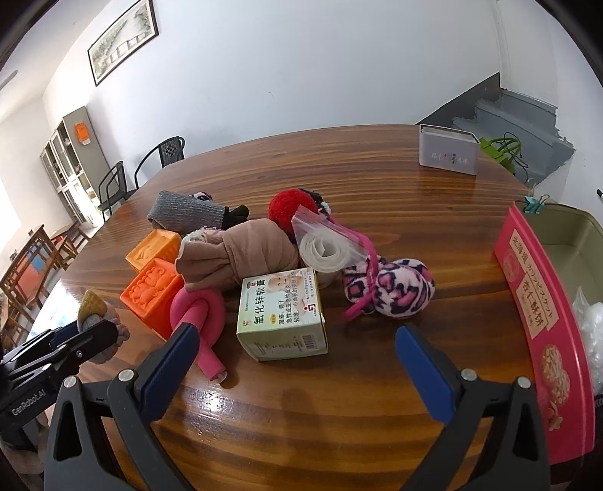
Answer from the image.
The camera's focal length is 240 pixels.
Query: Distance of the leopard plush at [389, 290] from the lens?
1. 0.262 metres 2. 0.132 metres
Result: 2
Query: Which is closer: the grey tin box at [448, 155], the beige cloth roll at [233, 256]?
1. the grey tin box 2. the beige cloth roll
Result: 2
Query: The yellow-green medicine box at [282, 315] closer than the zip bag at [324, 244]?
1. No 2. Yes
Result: 2
